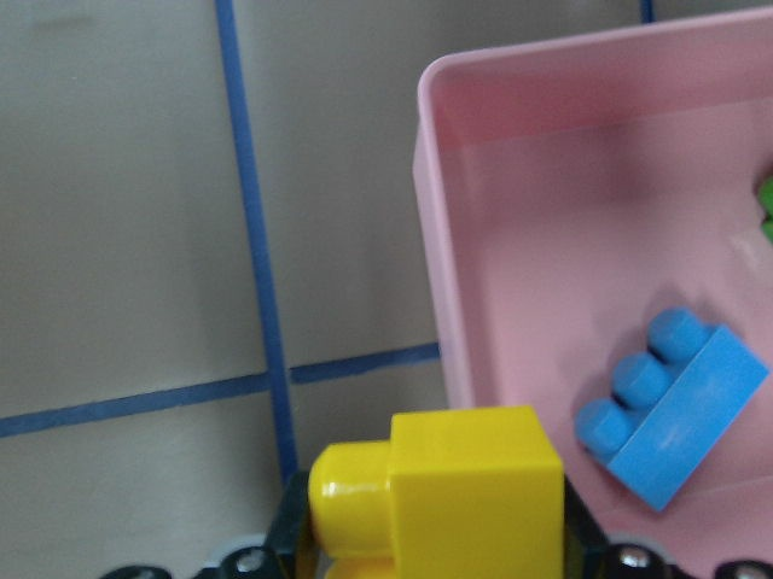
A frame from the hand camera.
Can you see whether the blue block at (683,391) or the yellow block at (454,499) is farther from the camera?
the blue block
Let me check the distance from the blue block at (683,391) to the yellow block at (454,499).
around 21.4 centimetres
